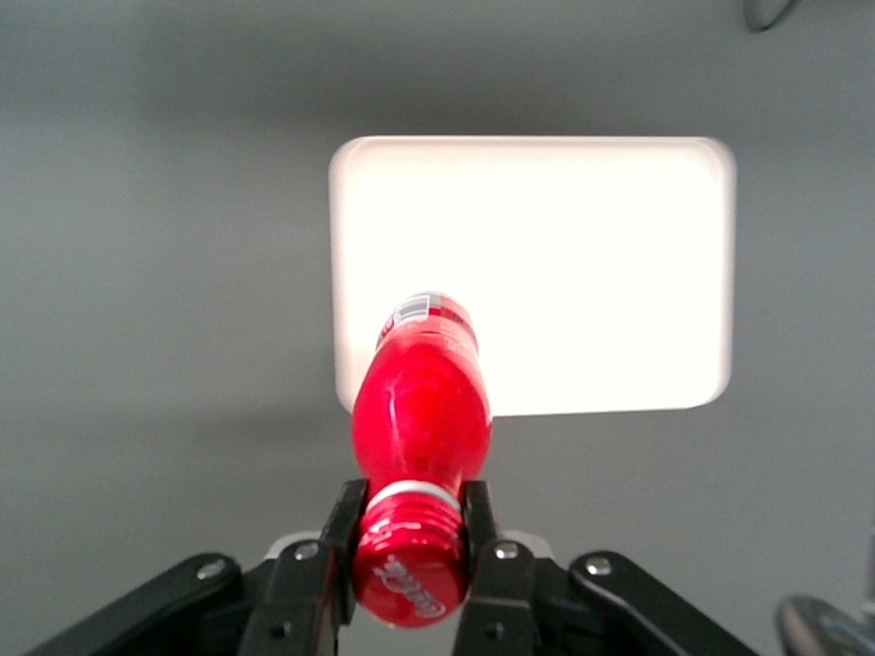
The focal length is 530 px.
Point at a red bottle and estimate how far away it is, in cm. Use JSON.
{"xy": [420, 413], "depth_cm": 15.9}
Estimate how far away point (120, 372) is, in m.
0.489
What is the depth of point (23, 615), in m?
0.504
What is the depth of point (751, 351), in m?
0.545
